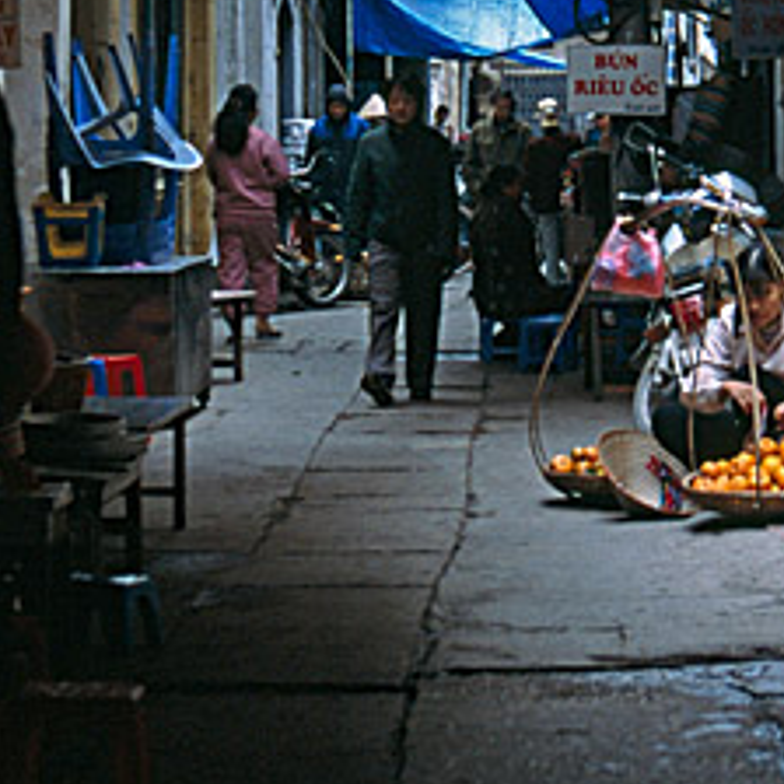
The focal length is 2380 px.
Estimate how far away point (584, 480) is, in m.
10.617
